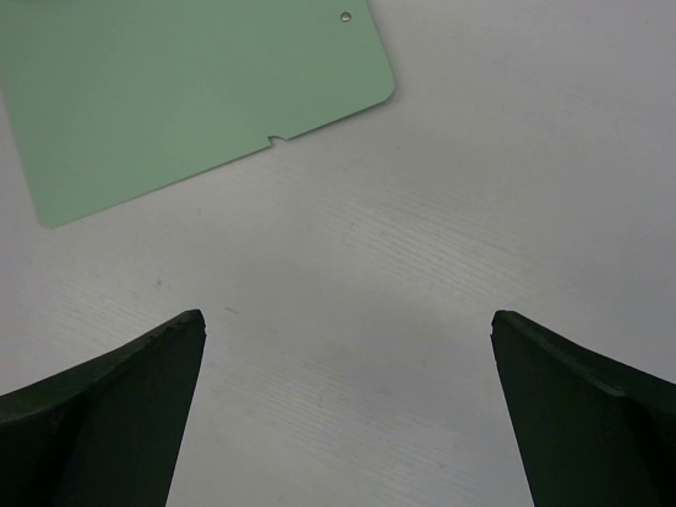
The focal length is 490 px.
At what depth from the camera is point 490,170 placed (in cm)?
36.1

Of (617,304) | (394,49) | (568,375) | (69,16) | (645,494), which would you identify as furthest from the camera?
(69,16)

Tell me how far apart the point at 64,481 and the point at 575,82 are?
395 millimetres

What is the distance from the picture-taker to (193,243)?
0.384m

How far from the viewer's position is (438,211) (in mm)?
364

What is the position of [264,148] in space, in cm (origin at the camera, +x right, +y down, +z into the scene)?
(-5.7, -8.2, 38.2)

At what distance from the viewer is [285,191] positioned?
378 millimetres

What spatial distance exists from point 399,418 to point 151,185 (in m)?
0.264

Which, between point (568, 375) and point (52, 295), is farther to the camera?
point (52, 295)

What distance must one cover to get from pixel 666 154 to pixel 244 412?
0.370m

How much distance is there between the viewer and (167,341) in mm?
122

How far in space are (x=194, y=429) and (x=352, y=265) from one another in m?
0.175

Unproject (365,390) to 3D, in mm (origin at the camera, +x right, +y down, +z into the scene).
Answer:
(21, 102, 362)

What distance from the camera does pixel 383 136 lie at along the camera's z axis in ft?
1.219

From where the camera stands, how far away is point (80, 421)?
8.3cm

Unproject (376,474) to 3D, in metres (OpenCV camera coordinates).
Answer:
(0.029, 0.163, 0.358)

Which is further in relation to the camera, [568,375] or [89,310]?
[89,310]

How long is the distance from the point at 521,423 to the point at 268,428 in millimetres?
279

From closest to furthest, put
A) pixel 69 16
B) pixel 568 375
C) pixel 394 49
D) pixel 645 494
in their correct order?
1. pixel 645 494
2. pixel 568 375
3. pixel 394 49
4. pixel 69 16

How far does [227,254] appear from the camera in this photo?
1.247 ft

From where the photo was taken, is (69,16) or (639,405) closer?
(639,405)

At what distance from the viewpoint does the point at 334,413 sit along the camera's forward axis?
364 millimetres

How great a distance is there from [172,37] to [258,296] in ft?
0.733
